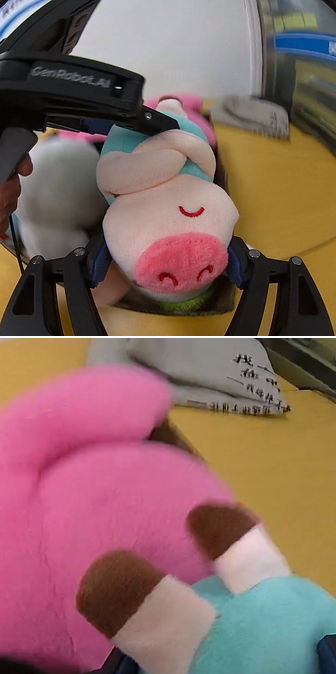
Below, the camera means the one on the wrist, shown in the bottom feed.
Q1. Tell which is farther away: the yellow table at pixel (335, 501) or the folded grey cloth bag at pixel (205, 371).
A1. the folded grey cloth bag

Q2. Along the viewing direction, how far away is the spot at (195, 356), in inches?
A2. 18.8 inches.

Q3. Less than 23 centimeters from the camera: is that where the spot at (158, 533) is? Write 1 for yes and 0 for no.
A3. 1

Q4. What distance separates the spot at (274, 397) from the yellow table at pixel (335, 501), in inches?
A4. Just about 7.5 inches.

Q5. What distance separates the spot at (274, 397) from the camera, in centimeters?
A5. Looks like 46.9 centimeters.

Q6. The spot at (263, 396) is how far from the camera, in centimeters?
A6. Looks like 46.1 centimeters.

